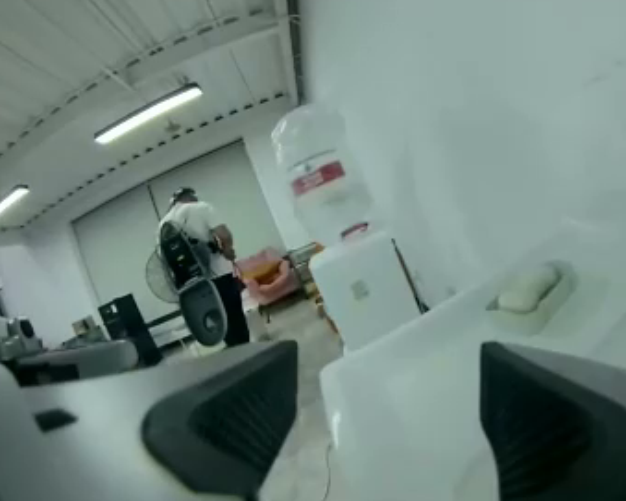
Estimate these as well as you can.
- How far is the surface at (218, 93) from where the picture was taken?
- around 318.8 cm
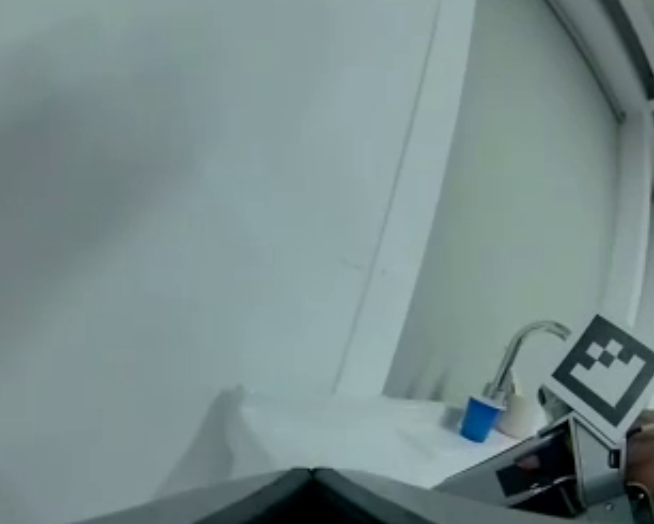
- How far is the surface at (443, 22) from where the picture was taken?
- around 56.0 cm
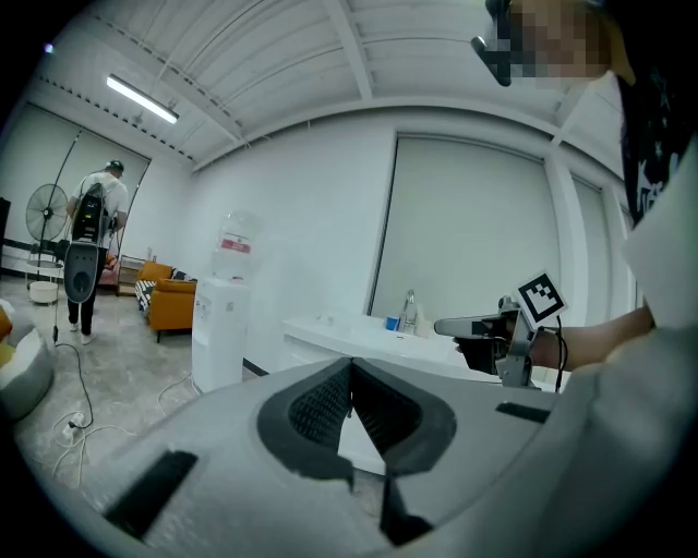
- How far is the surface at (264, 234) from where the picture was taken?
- around 145.6 cm
